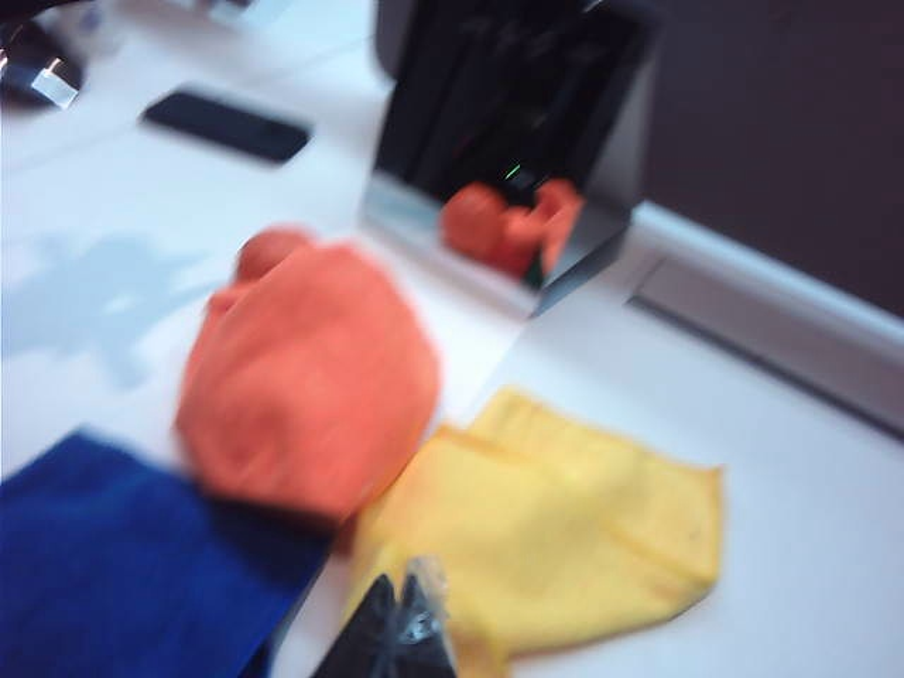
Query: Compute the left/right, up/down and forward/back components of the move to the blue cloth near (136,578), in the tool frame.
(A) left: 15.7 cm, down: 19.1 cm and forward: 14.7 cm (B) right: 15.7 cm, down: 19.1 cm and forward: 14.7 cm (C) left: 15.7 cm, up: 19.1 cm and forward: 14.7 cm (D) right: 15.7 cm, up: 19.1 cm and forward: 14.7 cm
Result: A
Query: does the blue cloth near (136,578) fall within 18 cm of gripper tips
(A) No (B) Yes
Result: A
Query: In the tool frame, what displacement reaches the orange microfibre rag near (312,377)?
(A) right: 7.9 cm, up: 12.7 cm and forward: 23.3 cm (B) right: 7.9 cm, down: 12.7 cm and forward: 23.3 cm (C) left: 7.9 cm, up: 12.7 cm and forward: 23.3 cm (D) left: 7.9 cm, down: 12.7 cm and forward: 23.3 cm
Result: D
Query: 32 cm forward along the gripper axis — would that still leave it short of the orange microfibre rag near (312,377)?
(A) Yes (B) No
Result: B
